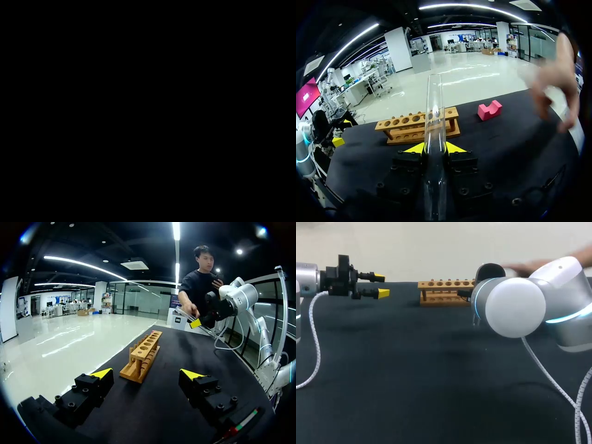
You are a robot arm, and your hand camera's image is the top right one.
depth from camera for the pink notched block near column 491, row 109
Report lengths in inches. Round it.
Looks like 12 in.
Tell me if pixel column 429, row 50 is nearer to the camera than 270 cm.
Nope
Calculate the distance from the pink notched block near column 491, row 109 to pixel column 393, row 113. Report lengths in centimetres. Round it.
Looks like 184 cm.
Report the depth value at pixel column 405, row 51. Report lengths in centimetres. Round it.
I'd estimate 400 cm.
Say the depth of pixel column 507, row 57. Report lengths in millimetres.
I'd estimate 4005 mm.
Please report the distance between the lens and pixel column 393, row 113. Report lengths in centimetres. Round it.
Roughly 180 cm from the viewpoint.
